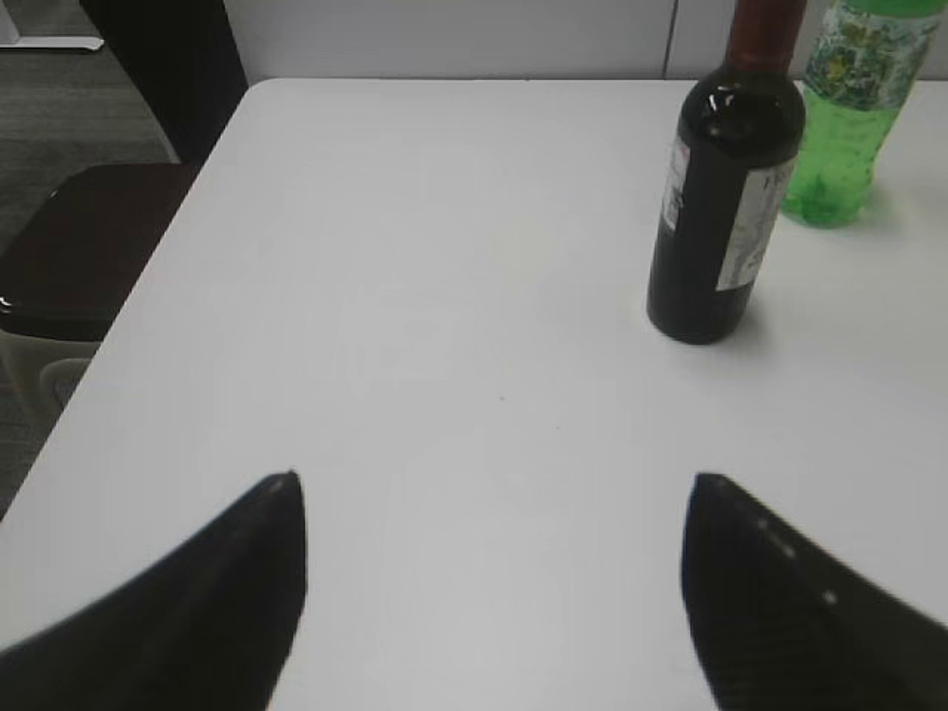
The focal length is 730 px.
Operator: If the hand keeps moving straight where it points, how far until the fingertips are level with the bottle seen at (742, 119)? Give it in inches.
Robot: 9.6 inches.
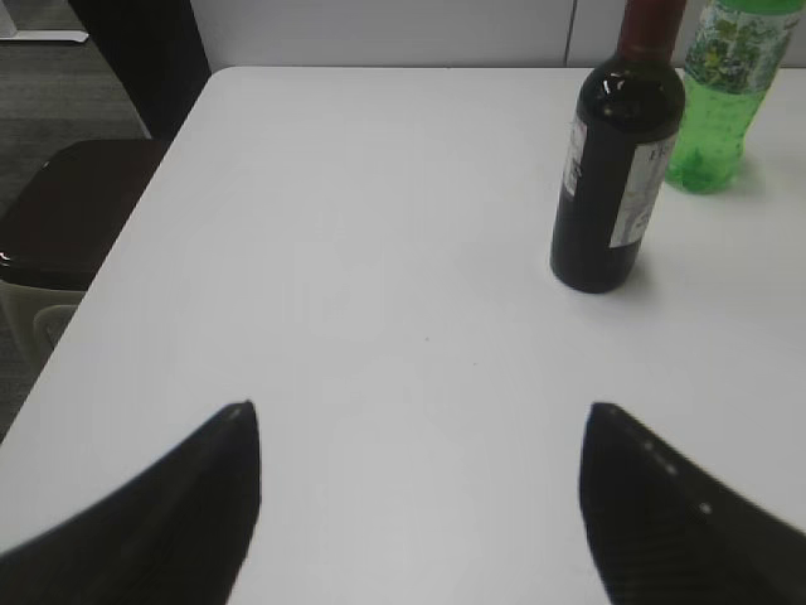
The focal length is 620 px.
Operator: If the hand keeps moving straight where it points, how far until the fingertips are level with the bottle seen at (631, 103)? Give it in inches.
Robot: 9.6 inches.
